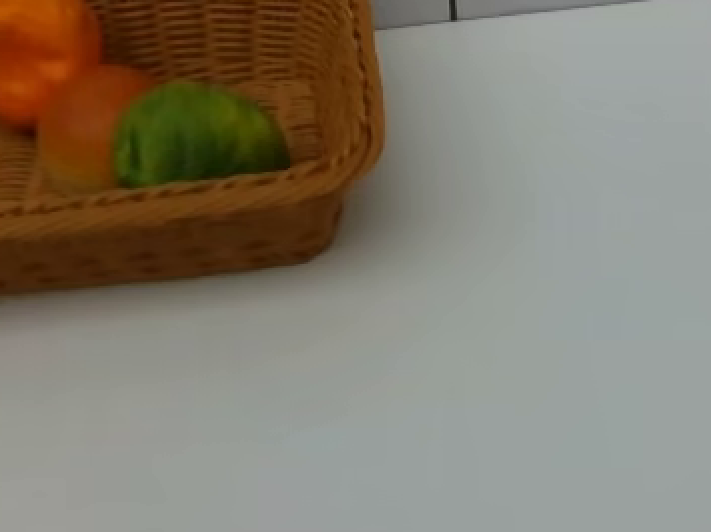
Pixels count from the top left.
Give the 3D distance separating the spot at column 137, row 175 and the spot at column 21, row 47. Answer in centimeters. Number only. 11.7
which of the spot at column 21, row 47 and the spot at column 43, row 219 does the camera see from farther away spot at column 21, row 47
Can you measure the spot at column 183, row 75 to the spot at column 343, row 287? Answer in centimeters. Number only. 17.8
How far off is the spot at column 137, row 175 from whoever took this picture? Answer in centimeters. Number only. 51.6
